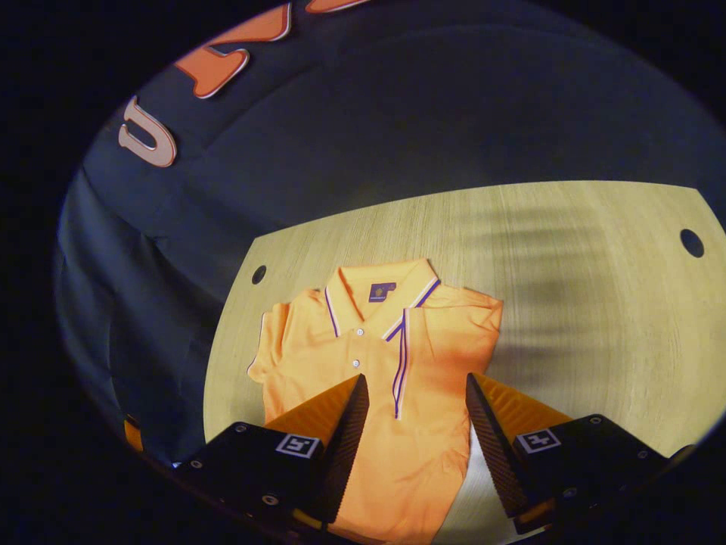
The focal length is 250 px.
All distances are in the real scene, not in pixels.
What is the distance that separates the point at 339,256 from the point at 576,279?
366 mm

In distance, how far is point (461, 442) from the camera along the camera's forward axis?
16.9 centimetres

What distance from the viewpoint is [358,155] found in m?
0.332

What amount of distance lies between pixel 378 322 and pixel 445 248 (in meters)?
0.146

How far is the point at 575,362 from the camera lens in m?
0.156

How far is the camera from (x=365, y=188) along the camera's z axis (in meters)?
0.410

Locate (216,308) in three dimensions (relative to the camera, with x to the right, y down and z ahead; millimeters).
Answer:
(-613, 158, 871)

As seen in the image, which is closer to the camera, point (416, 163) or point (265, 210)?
point (416, 163)

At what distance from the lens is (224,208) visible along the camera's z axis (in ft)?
1.742

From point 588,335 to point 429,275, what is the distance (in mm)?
209

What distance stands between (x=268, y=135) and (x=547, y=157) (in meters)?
0.415

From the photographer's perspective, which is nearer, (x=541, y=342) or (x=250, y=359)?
(x=541, y=342)

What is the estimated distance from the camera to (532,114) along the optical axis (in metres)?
0.178

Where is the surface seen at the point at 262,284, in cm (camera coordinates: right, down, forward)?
(-23.2, 3.0, 52.4)

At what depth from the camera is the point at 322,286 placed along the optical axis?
16.12 inches

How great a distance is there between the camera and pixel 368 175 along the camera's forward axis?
37.7 cm

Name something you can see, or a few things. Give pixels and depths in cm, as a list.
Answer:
- shirt [384, 356]: 27.4 cm
